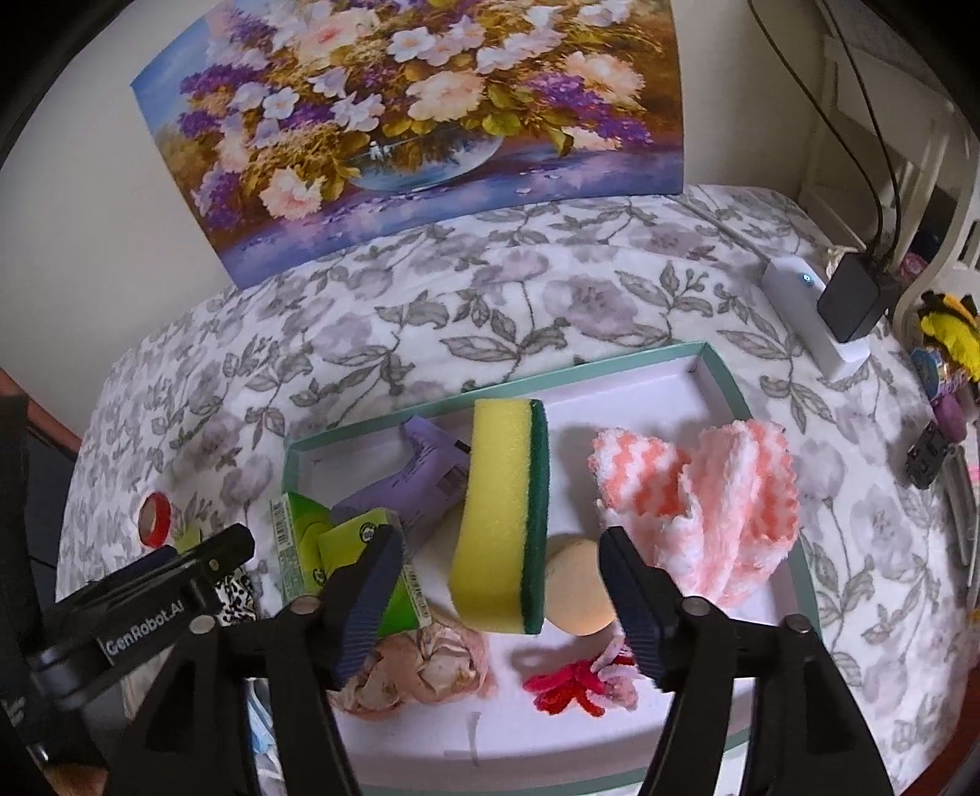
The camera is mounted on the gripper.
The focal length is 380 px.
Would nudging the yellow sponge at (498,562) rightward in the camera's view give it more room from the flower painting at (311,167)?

yes

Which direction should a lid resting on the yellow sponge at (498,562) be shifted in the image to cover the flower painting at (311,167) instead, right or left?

left

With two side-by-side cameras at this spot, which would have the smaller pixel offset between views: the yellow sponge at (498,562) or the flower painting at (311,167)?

the flower painting

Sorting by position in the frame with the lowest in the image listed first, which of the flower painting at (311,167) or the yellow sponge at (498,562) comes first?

the yellow sponge

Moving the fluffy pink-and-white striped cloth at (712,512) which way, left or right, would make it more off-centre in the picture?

right

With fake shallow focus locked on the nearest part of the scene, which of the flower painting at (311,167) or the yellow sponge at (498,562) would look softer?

the flower painting

